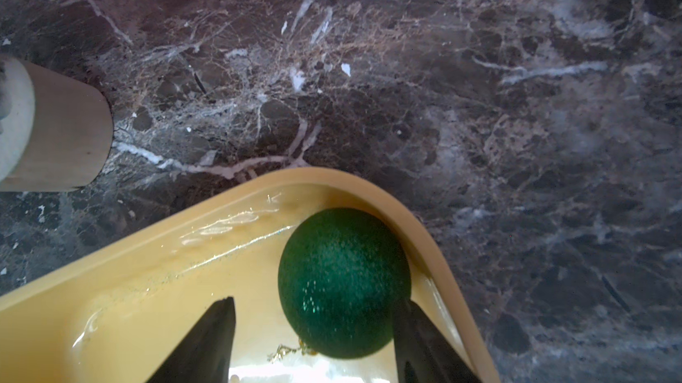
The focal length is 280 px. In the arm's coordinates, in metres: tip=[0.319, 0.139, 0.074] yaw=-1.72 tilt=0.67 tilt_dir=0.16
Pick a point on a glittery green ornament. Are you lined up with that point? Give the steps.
Glittery green ornament: pixel (344, 275)
Where the gripper would land if it went straight down: (319, 307)
Error right in the picture ~ 0.010 m
Error up in the picture ~ 0.011 m
Picture right, in the arm's axes = (cos(yaw), sin(yaw)) = (cos(-1.72), sin(-1.72)) = (-0.149, -0.989)
Picture up, in the arm's axes = (-sin(yaw), cos(yaw)) = (0.989, -0.149)
Move = error right * picture right + error up * picture up = 0.010 * (-0.149, -0.989) + 0.011 * (0.989, -0.149) = (0.009, -0.012) m
Target = tip + move = (0.319, 0.139) + (0.009, -0.012) = (0.328, 0.127) m
Length of the move = sqrt(0.009**2 + (-0.012)**2) = 0.015 m
Lined up (within 0.02 m)? 0.015 < 0.02, so yes
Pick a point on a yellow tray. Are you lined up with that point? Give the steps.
Yellow tray: pixel (82, 332)
Where the gripper would land if it went straight down: (319, 307)
Error right in the picture ~ -0.162 m
Error up in the picture ~ -0.040 m
Picture right, in the arm's axes = (cos(yaw), sin(yaw)) = (cos(-1.72), sin(-1.72)) = (-0.149, -0.989)
Picture up, in the arm's axes = (-sin(yaw), cos(yaw)) = (0.989, -0.149)
Move = error right * picture right + error up * picture up = -0.162 * (-0.149, -0.989) + (-0.040) * (0.989, -0.149) = (-0.015, 0.166) m
Target = tip + move = (0.319, 0.139) + (-0.015, 0.166) = (0.304, 0.305) m
Length of the move = sqrt((-0.015)**2 + 0.166**2) = 0.167 m
Lined up (within 0.02 m)? 0.167 >= 0.02, so no
